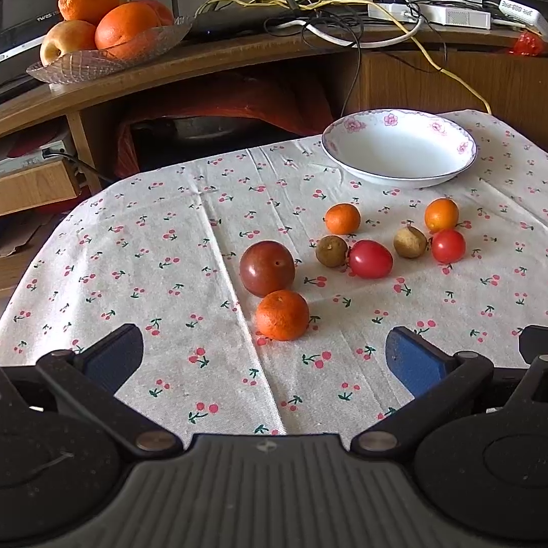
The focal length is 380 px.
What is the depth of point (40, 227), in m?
0.679
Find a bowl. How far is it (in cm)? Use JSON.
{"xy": [399, 148], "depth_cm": 43.8}
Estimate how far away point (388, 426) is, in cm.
6.3
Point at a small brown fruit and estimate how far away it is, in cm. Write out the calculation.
Location: (332, 249)
Edge pixels: (315, 251), (348, 251)
Size in the image = 348 − 315 = 33 px
Physical size ≈ 2.6 cm
Depth = focal length × physical size / size in the image = 380 × 2.6 / 33 = 29.9 cm
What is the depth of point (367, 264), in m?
0.277
